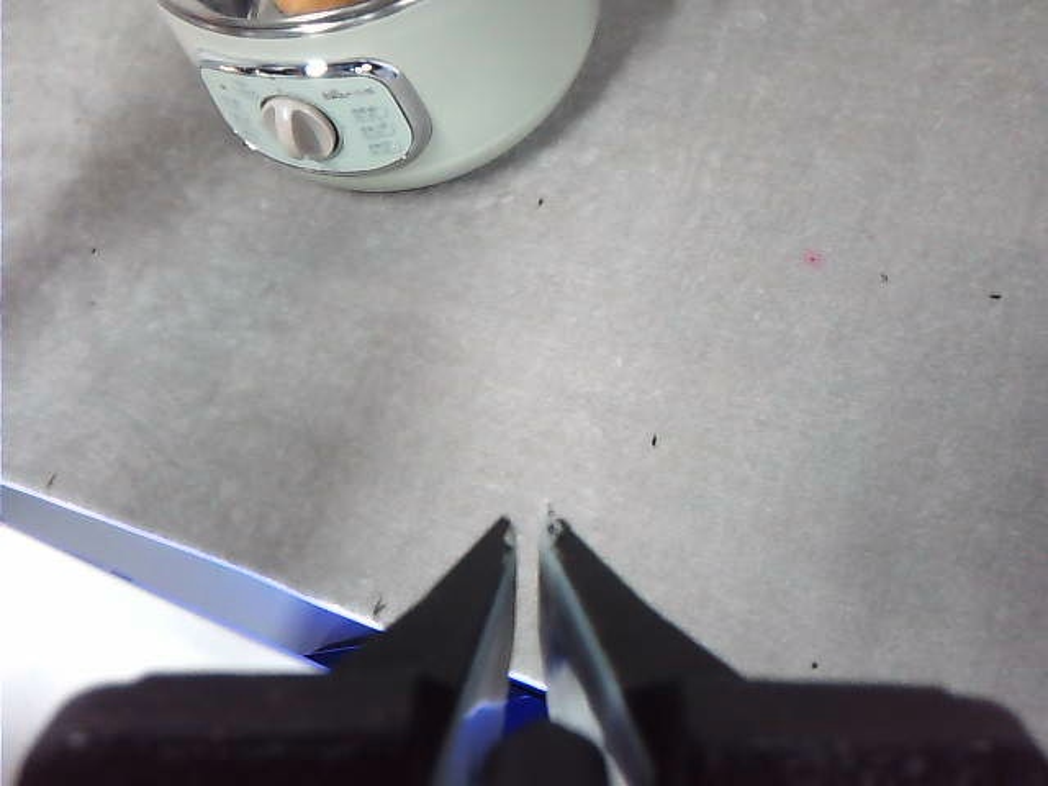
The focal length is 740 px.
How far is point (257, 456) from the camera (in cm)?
41.3
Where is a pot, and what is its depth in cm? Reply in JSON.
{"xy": [490, 82], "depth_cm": 38.6}
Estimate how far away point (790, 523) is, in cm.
35.2
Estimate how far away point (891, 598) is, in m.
0.333
